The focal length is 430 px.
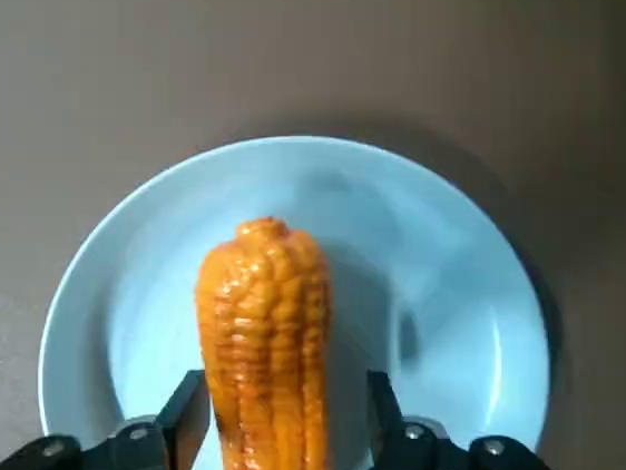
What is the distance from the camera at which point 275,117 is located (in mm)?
162

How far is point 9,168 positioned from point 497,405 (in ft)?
0.699

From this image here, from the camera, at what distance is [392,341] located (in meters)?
0.174

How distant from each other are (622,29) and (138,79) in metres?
0.183

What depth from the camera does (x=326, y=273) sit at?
14.1 centimetres

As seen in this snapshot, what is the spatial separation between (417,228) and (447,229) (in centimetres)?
1.1

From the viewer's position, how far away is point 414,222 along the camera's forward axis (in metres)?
0.165

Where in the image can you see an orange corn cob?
(267, 345)

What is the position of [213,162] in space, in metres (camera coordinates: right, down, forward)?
(-0.035, -0.026, 0.152)

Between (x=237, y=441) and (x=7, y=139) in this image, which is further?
(x=7, y=139)

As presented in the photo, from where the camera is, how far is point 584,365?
182mm

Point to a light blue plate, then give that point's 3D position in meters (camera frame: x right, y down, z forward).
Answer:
[447, 300], at (0.054, 0.026, 0.172)

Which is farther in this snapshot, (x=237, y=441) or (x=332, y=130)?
(x=332, y=130)

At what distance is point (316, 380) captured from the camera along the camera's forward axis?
140 mm

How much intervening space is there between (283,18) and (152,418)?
0.457 feet

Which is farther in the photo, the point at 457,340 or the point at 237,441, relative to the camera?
the point at 457,340

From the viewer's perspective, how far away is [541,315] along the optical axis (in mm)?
164

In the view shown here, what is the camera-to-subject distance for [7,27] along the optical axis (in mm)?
154

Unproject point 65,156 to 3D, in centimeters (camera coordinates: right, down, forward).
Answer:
(-9.3, -3.0, 16.1)
